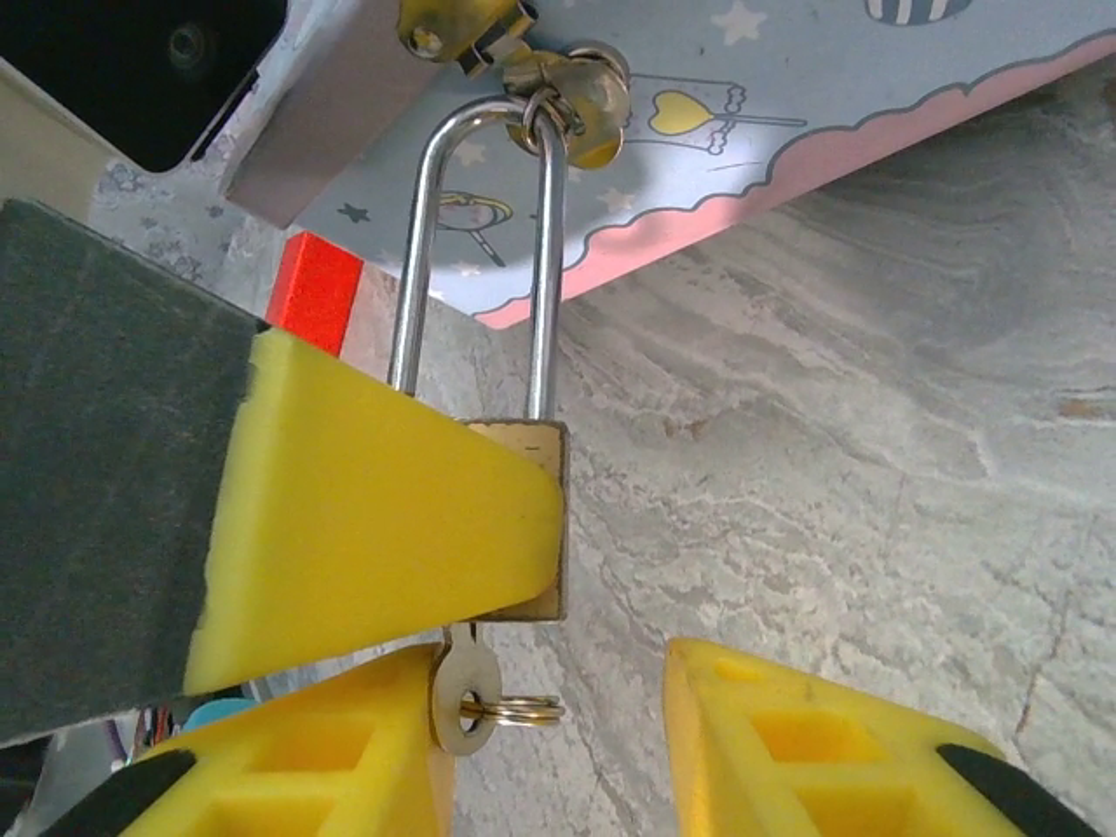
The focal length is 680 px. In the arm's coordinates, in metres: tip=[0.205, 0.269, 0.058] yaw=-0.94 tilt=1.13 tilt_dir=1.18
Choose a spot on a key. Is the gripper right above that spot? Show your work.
Key: at (461, 689)
Spot straight below the gripper: (568, 677)
Error right in the picture ≈ -0.002 m
Error up in the picture ≈ -0.002 m
Picture right, in the arm's axes = (cos(yaw), sin(yaw)) = (cos(-0.94), sin(-0.94)) = (0.590, -0.808)
Picture up, in the arm's axes = (-sin(yaw), cos(yaw)) = (0.808, 0.590)
Move = error right × picture right + error up × picture up = -0.002 × (0.590, -0.808) + (-0.002) × (0.808, 0.590) = (-0.003, 0.000) m
Target = tip + move = (0.205, 0.269) + (-0.003, 0.000) = (0.202, 0.269) m
Distance to move = √((-0.003)² + 0.000²) = 0.003 m
Lined up (within 0.02 m)? 0.003 < 0.02, so yes
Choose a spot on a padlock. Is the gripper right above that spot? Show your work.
Padlock: at (536, 447)
Spot straight below the gripper: (568, 677)
Error right in the picture ≈ 0.011 m (measured parallel to the ground, though from here the point appears left of the landing spot)
Error up in the picture ≈ 0.027 m
Picture right, in the arm's axes = (cos(yaw), sin(yaw)) = (cos(-0.94), sin(-0.94)) = (0.590, -0.808)
Picture up, in the arm's axes = (-sin(yaw), cos(yaw)) = (0.808, 0.590)
Move = error right × picture right + error up × picture up = 0.011 × (0.590, -0.808) + 0.027 × (0.808, 0.590) = (0.028, 0.007) m
Target = tip + move = (0.205, 0.269) + (0.028, 0.007) = (0.233, 0.276) m
Distance to move = √(0.028² + 0.007²) = 0.029 m
Lined up (within 0.02 m)? 0.029 ≥ 0.02, so no
